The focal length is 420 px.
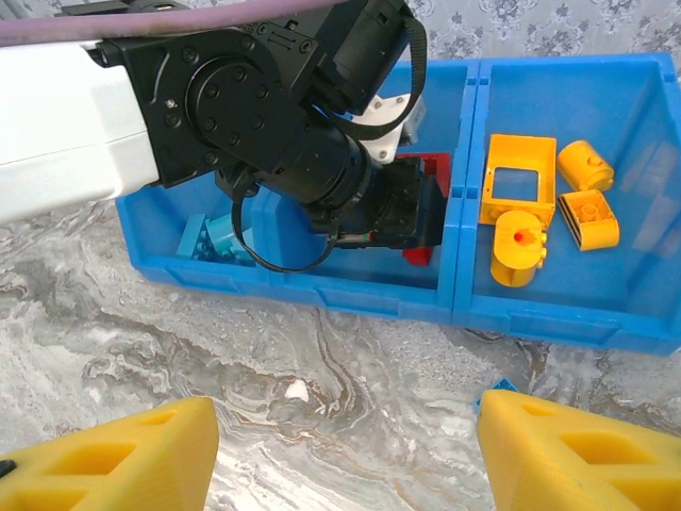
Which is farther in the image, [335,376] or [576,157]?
[576,157]

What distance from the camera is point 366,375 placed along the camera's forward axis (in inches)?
13.94

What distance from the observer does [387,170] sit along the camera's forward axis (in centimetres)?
30.9

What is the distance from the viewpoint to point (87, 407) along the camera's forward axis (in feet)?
1.27

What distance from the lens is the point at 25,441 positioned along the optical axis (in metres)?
0.38

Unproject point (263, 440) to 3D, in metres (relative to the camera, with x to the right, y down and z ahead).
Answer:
(-0.064, 0.151, 0.339)

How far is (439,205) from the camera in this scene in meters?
0.34

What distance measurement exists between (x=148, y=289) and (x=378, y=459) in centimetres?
30.2

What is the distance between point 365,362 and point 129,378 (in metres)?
0.23

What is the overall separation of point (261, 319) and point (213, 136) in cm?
25.8

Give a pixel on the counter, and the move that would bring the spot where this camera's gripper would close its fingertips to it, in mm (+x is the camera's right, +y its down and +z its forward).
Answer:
[319, 373], offset (-21, 67, 269)

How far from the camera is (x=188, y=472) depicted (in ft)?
0.26

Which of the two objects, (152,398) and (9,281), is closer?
(152,398)

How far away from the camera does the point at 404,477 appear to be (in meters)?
0.30

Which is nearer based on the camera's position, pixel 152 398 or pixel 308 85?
pixel 308 85

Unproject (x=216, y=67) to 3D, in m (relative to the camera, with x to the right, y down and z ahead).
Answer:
(-0.049, -0.073, 0.160)

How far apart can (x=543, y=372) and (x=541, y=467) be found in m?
0.30

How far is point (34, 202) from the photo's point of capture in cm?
14.8
